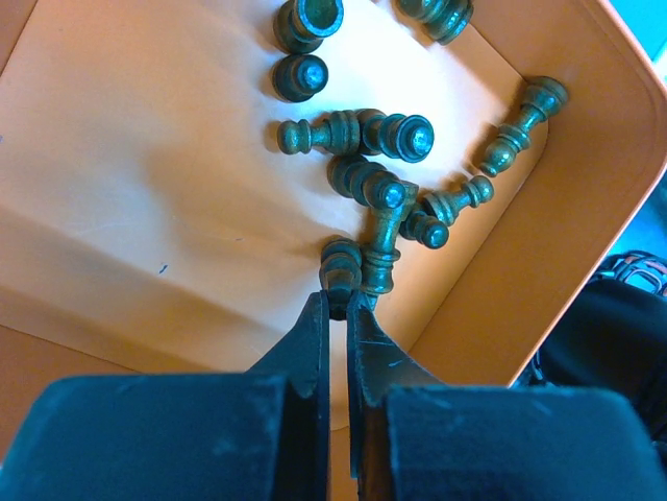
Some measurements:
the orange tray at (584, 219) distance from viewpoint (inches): 5.9
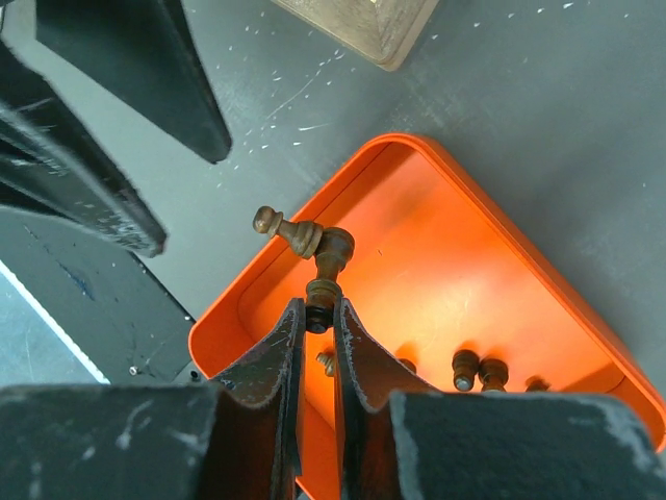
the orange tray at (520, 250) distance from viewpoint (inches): 6.9
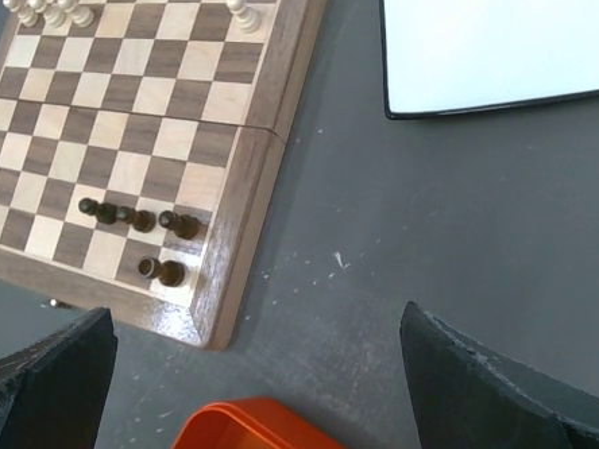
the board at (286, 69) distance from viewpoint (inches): 13.5
